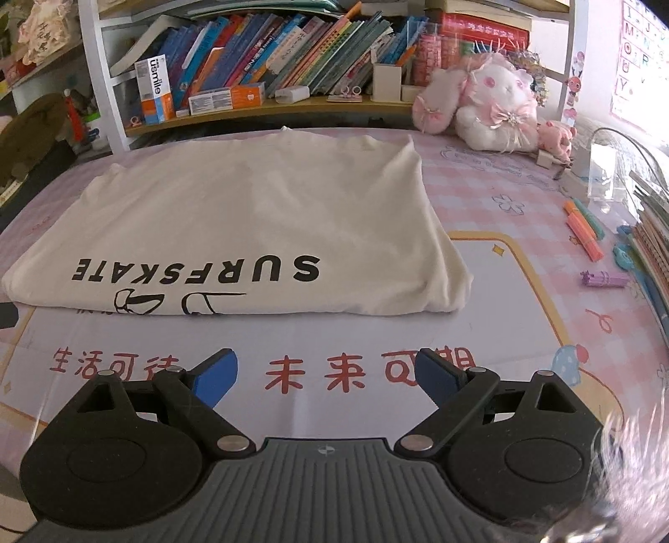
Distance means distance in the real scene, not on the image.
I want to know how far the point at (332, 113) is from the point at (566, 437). It comes to 606mm.
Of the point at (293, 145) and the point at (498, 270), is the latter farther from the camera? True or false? false
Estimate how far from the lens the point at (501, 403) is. Close to 75mm.
